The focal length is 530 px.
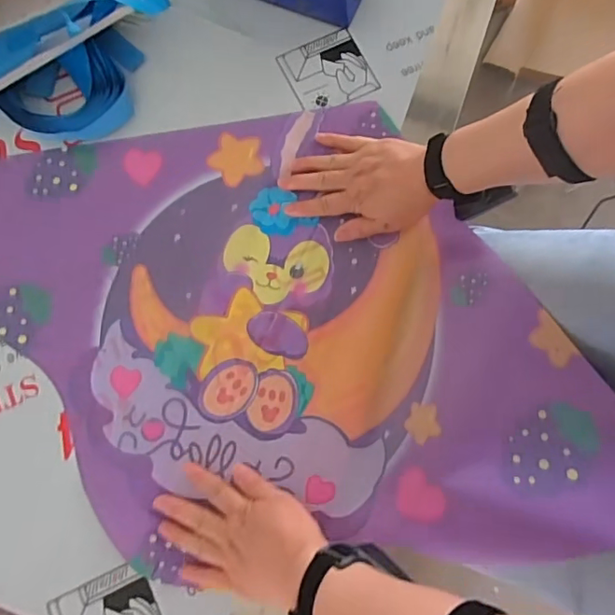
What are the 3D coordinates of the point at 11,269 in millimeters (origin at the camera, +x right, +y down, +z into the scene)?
(-308, -45, 593)

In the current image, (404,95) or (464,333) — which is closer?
(464,333)

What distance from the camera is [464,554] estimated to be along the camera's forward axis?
0.468m

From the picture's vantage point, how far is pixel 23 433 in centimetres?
57.4

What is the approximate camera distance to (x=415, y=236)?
0.546 meters

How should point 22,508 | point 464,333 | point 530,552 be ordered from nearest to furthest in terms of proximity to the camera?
point 530,552
point 464,333
point 22,508

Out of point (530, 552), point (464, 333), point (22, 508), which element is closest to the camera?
point (530, 552)

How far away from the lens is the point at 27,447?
0.571 metres

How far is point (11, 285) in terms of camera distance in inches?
23.31

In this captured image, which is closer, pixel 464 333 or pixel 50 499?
pixel 464 333

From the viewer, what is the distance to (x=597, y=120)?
341 mm

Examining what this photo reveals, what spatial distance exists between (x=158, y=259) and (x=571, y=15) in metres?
1.003

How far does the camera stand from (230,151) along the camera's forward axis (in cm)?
58.6

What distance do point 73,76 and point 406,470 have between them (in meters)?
0.554

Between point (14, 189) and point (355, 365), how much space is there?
1.366ft

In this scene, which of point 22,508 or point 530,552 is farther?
point 22,508

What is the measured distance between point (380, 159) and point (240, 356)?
247 mm

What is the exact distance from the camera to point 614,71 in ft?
1.086

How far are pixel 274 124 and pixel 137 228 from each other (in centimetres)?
18.7

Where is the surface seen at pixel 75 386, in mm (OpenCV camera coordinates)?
(-229, 74, 572)

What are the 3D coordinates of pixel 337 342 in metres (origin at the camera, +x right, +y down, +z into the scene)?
(0.033, 0.032, 0.555)

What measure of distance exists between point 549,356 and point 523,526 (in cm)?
14.6

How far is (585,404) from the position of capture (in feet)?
1.547
